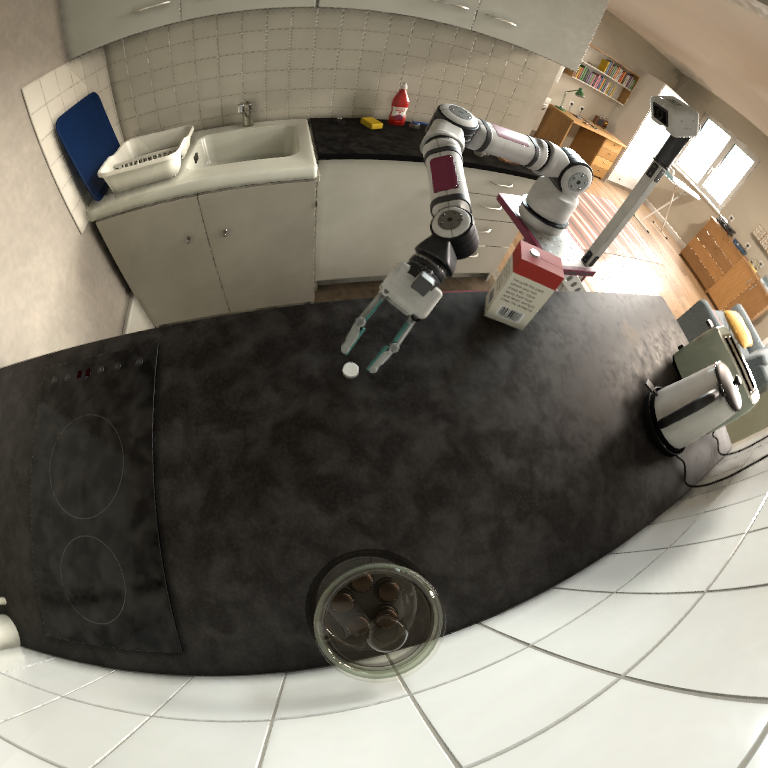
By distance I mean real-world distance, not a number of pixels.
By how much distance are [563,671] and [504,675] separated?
0.06 metres

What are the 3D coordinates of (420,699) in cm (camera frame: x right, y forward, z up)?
(3.6, 22.4, -30.8)

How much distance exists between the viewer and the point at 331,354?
1.841 ft

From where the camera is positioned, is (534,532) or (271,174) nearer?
(534,532)

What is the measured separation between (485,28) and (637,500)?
5.047 feet

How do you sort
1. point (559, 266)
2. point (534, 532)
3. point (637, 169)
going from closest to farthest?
point (534, 532) < point (559, 266) < point (637, 169)

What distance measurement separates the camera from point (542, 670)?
21.1cm

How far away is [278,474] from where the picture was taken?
46.0cm

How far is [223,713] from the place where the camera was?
20.5cm

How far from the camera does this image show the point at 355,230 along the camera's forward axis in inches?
55.94

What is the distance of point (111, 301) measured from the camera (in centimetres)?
102.4

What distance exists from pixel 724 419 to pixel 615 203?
4.63m

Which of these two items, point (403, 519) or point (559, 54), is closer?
point (403, 519)

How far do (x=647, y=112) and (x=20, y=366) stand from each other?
19.991ft

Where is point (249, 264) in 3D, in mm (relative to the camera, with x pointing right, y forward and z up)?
(-563, 1269, 500)

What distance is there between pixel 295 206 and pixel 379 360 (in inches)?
35.07

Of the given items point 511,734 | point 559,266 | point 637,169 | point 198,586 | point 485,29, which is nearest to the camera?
point 511,734

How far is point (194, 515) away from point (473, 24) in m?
1.60

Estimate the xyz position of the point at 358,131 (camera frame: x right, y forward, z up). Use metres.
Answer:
(-0.109, 1.152, 1.079)

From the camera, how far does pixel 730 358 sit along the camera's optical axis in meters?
0.54

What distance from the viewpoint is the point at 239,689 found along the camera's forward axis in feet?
0.89

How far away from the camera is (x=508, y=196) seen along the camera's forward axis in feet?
3.02

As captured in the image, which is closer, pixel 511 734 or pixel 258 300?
pixel 511 734
